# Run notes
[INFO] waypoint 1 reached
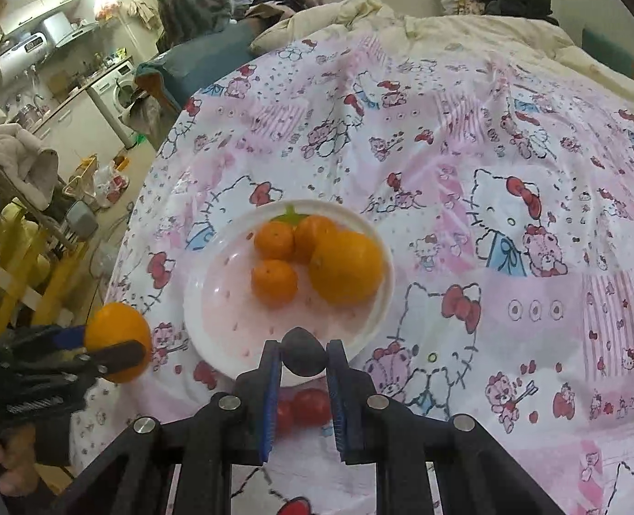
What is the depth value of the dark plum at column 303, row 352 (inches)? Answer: Approx. 4.6 inches.
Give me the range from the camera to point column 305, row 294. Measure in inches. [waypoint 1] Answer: Approx. 10.4 inches.
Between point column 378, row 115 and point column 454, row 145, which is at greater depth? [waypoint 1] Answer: Point column 378, row 115.
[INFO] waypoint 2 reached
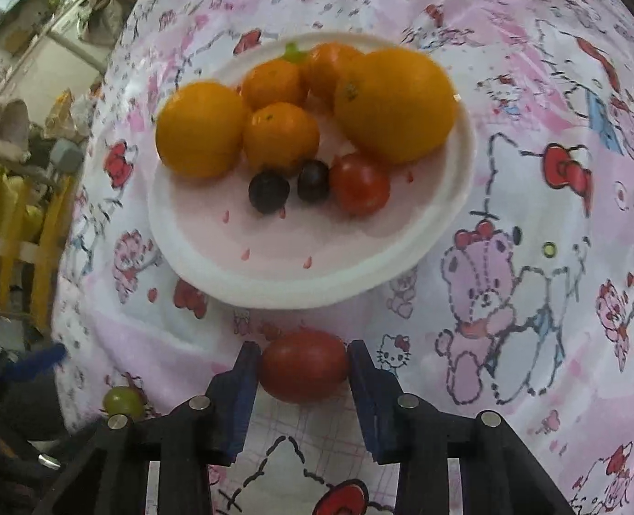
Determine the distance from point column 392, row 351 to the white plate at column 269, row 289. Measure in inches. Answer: Approx. 2.5 inches.
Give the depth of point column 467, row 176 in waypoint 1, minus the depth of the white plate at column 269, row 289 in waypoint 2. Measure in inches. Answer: 6.2 inches.
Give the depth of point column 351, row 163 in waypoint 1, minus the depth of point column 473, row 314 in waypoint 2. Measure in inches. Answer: 8.5 inches.
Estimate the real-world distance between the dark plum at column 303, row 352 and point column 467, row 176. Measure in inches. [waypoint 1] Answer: Approx. 11.0 inches.
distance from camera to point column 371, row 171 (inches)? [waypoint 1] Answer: Approx. 13.1 inches.
